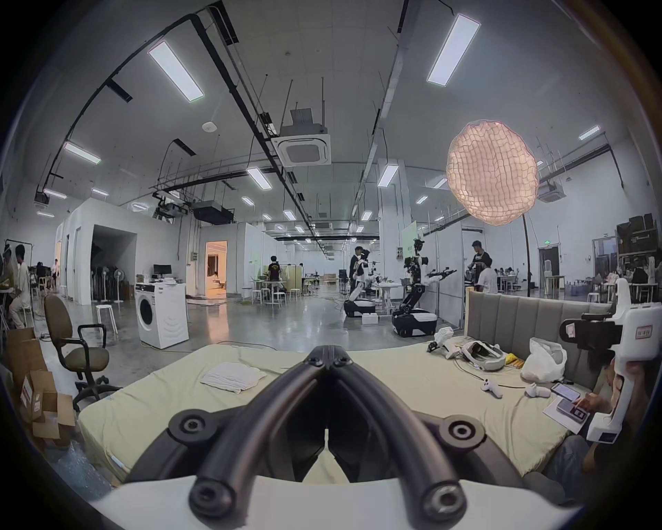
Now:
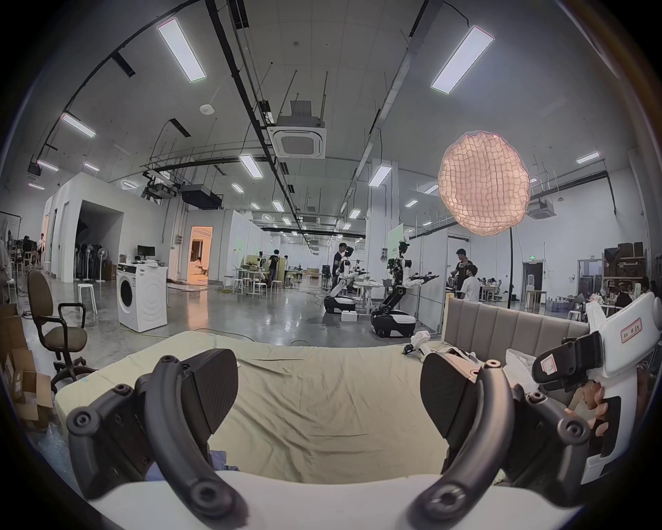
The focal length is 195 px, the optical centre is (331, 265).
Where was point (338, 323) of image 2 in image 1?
[359, 326]
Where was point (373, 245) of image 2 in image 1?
[388, 245]
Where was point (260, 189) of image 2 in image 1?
[270, 200]
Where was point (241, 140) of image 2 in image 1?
[247, 154]
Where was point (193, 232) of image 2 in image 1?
[208, 247]
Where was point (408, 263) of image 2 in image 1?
[424, 260]
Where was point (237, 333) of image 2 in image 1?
[259, 343]
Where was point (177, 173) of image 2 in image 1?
[186, 191]
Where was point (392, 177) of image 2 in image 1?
[400, 175]
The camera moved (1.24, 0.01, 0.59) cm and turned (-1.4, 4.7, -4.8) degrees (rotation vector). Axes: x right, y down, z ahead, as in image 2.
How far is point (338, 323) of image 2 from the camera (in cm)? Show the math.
Match in image 1: (359, 326)
Lens distortion: small
Without the rotation = (359, 326) rotated by (1.4, -4.7, 4.8) degrees = (338, 322)
Disparity in y = 322 - 323 = -1 px, too small to triangulate
Depth by eye: about 362.0 cm
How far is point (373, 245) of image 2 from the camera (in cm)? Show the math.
Match in image 1: (388, 245)
Lens distortion: small
Without the rotation = (388, 245) rotated by (1.4, -4.7, 4.8) degrees = (373, 245)
Disparity in x = 373 - 373 = 0 px, too small to triangulate
Depth by eye: about 638.4 cm
